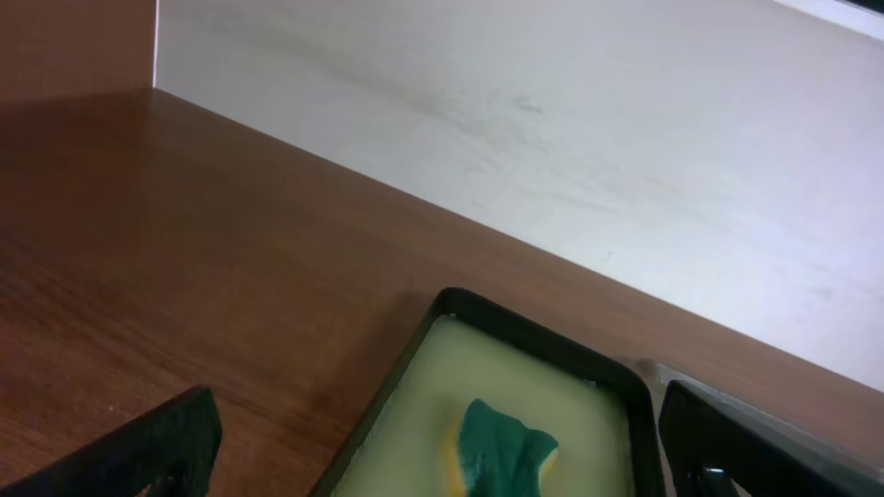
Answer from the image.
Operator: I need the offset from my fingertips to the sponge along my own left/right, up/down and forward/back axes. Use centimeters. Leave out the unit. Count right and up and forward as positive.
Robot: [3.6, -17.1, 12.9]
